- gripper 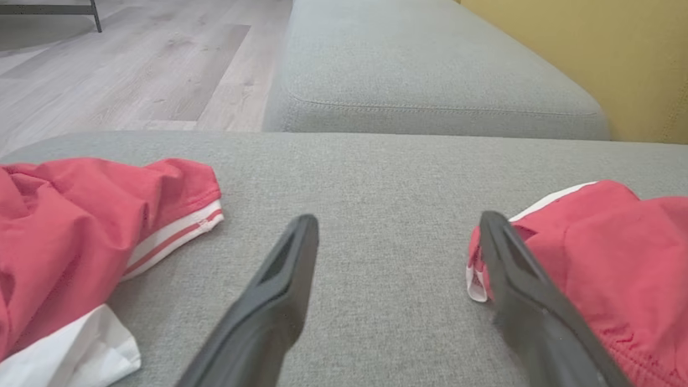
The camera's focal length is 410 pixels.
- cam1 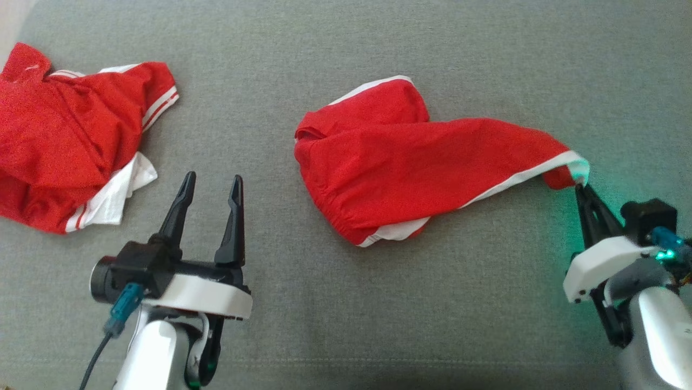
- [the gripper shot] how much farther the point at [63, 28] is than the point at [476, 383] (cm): 182
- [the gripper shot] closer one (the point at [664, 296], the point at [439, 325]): point at [664, 296]
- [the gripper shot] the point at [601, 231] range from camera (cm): 16
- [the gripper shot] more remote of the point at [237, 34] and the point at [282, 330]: point at [237, 34]
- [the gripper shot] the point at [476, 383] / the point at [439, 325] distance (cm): 3
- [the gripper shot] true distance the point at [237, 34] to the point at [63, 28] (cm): 77
